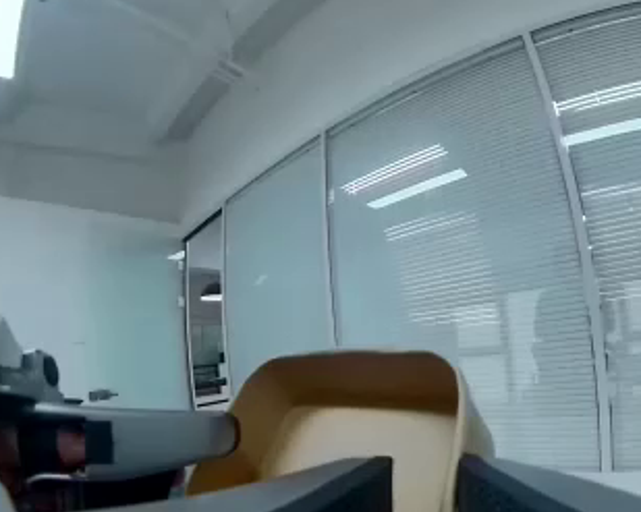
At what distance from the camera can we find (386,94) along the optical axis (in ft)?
4.861

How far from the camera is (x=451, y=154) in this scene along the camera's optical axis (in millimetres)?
1176

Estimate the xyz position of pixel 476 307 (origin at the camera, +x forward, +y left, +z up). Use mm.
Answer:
(987, -534, -174)

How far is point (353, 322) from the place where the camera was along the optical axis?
1.404 meters

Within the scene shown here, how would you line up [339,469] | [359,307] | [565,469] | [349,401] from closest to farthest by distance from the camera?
[339,469], [349,401], [565,469], [359,307]

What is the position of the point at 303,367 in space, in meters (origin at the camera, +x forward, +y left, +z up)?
(0.179, 0.012, -0.064)

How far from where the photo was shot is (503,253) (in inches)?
37.31

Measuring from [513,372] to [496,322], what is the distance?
183 mm

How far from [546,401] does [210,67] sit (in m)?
3.068

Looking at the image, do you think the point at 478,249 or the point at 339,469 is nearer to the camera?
the point at 339,469

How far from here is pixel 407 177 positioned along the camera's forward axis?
1.318 m

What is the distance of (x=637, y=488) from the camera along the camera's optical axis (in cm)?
41.7

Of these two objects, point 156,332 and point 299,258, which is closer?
point 299,258

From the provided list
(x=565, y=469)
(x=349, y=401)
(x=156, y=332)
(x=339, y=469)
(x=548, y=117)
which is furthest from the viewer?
(x=156, y=332)

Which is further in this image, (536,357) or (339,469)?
(536,357)

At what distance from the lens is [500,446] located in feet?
2.668

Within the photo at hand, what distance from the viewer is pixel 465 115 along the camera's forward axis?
116.0 centimetres

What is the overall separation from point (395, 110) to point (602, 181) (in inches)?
38.94

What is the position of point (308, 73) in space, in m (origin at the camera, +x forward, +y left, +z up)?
(2.050, 0.138, 1.193)

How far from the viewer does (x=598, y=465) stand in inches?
22.04

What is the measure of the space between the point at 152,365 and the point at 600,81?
3576 millimetres

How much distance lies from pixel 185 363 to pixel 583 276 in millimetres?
3172
